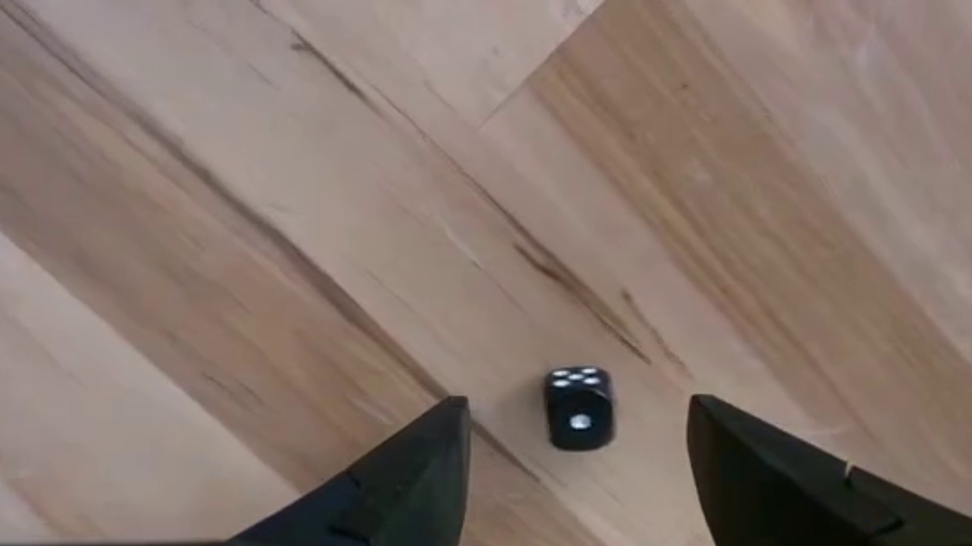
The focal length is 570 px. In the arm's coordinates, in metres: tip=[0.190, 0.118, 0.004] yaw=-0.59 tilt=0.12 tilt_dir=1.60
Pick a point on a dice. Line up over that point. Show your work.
Dice: at (578, 386)
Going straight down, the gripper lands at: (587, 398)
Gap right in the picture ≈ -0.002 m
Gap up in the picture ≈ 0.001 m
Picture right, in the arm's axes = (cos(yaw), sin(yaw)) = (cos(-0.59), sin(-0.59)) = (0.831, -0.556)
Picture up, in the arm's axes = (-sin(yaw), cos(yaw)) = (0.556, 0.831)
Move = gap right × picture right + gap up × picture up = -0.002 × (0.831, -0.556) + 0.001 × (0.556, 0.831) = (-0.001, 0.002) m
Target = tip + move = (0.190, 0.118) + (-0.001, 0.002) = (0.189, 0.120) m
Length of the move = √((-0.001)² + 0.002²) = 0.002 m
Lined up to begin with (within 0.02 m)? 0.002 < 0.02, so yes
